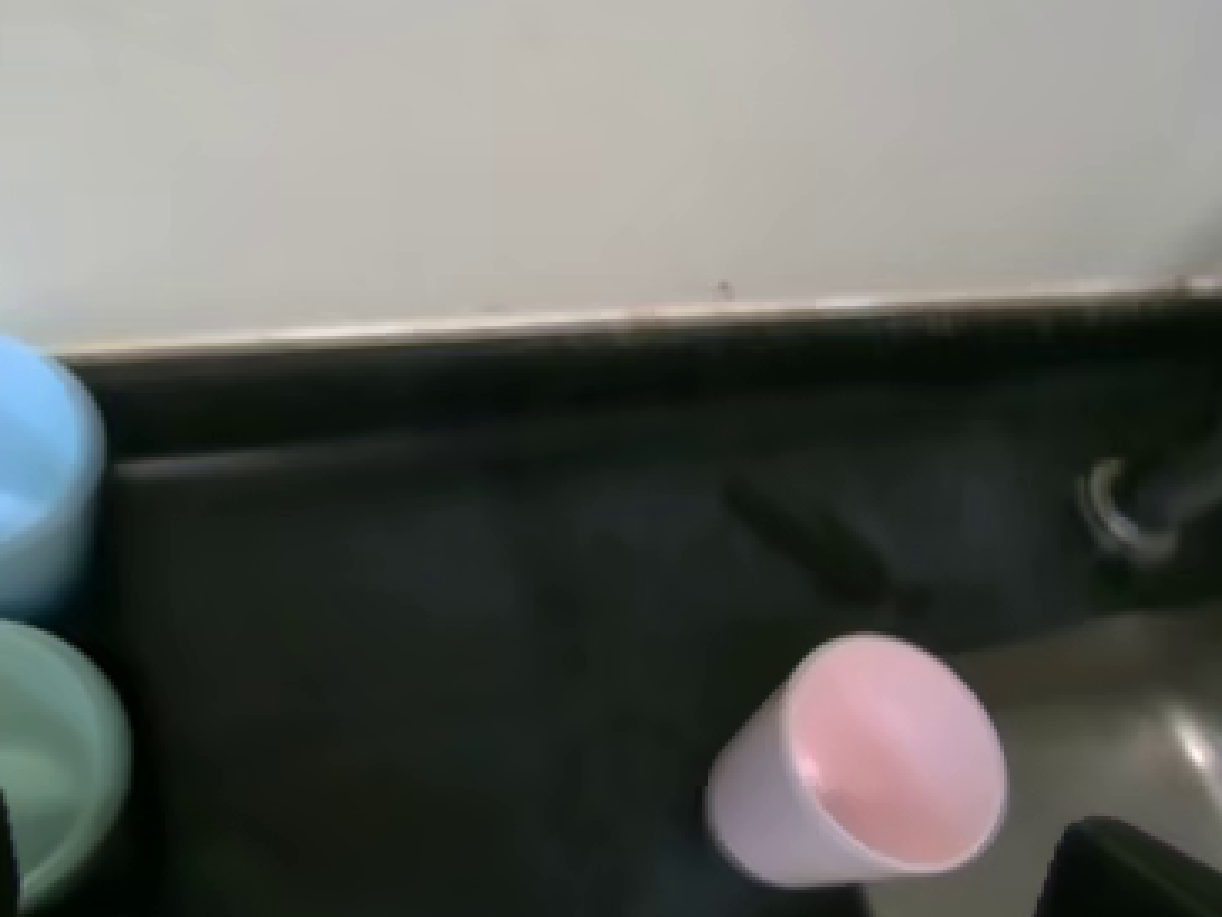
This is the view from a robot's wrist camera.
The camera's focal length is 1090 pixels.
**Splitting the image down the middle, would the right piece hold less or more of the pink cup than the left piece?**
more

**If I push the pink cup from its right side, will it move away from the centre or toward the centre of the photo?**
toward the centre

